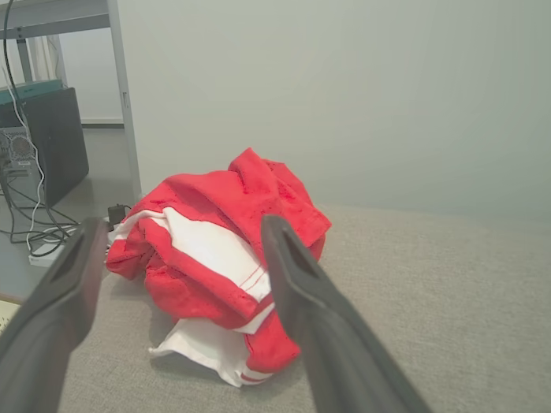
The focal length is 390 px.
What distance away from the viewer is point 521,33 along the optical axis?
689 millimetres

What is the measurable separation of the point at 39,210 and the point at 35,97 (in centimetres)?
39.9

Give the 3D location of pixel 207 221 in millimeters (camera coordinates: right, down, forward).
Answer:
(-50, 11, 287)

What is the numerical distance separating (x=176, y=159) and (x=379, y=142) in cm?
41.7

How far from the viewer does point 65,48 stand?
6.516 feet

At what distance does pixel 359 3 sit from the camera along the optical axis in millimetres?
699

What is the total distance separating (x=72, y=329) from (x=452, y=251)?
430 mm

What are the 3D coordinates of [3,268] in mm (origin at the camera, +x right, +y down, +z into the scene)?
(-734, 172, 927)

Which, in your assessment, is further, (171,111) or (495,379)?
(171,111)

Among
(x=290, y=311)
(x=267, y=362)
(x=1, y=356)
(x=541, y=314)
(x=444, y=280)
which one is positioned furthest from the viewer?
(x=444, y=280)

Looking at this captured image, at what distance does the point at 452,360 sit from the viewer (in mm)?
291

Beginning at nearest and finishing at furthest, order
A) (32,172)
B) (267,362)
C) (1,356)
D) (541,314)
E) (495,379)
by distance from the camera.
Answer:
1. (1,356)
2. (267,362)
3. (495,379)
4. (541,314)
5. (32,172)

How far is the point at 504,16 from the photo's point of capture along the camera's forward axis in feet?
2.248

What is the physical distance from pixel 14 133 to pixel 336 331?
1.369m

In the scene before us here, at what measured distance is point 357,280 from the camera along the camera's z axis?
0.383 metres

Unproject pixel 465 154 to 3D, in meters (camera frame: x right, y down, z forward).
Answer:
(0.330, -0.095, 0.763)

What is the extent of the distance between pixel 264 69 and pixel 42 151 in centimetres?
92.1

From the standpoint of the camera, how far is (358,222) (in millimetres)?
516

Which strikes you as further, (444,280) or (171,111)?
(171,111)

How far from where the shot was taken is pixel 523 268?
0.409 meters

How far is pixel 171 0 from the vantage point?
71.4cm

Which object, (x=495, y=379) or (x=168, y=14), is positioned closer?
(x=495, y=379)

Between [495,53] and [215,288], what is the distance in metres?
0.674
